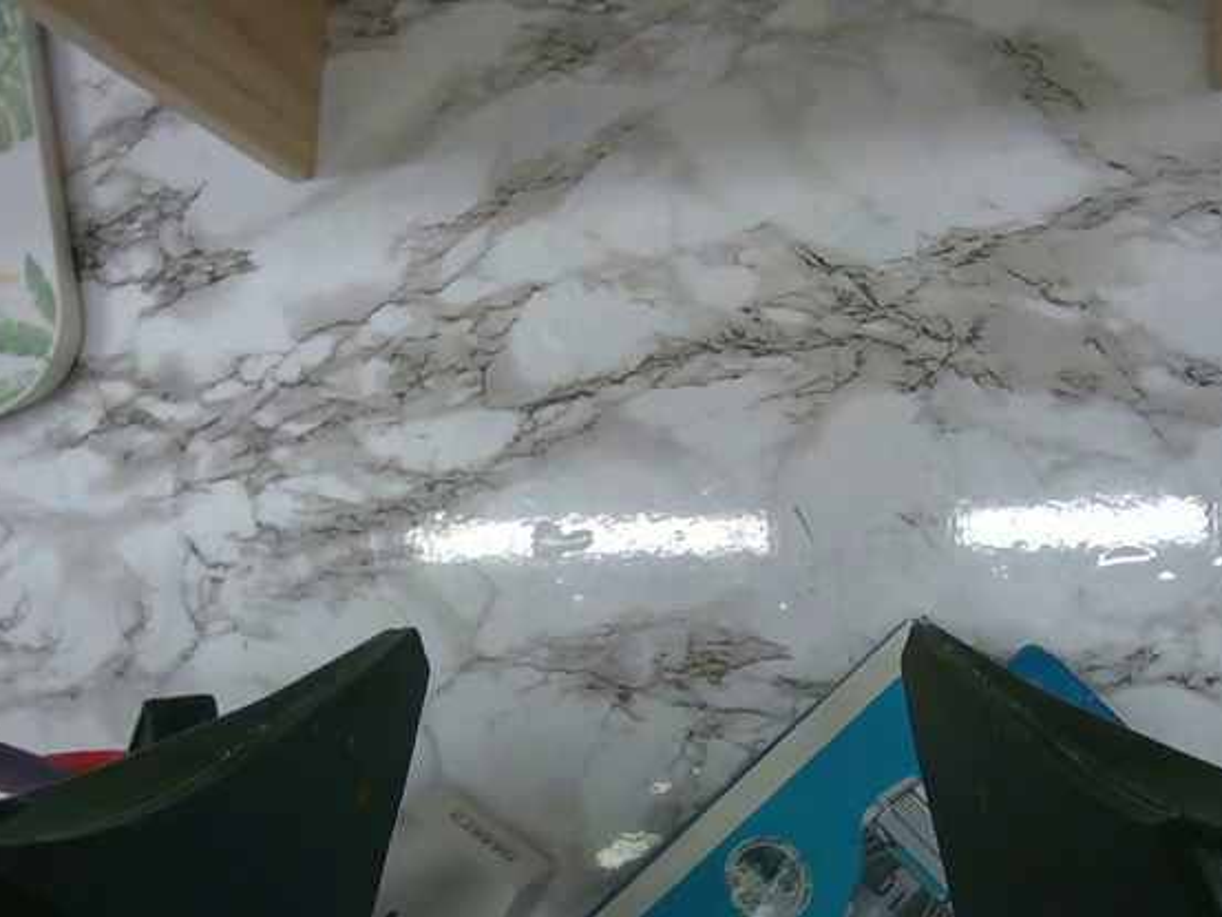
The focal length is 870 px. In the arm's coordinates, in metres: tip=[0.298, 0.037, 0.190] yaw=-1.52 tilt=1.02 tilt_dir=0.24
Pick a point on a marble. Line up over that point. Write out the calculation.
Marble: pixel (686, 343)
Where the gripper would land: (823, 645)
Error right in the picture ≈ -0.050 m
Error up in the picture ≈ 0.118 m
Picture right, in the arm's axes = (cos(yaw), sin(yaw)) = (cos(-1.52), sin(-1.52)) = (0.051, -0.999)
Picture up, in the arm's axes = (-sin(yaw), cos(yaw)) = (0.999, 0.051)
Move = error right * picture right + error up * picture up = -0.050 * (0.051, -0.999) + 0.118 * (0.999, 0.051) = (0.115, 0.056) m
Goal = tip + move = (0.298, 0.037) + (0.115, 0.056) = (0.413, 0.093) m
Distance to move = sqrt(0.115^2 + 0.056^2) = 0.128 m
Lined up to begin with (within 0.02 m)? 0.128 >= 0.02, so no
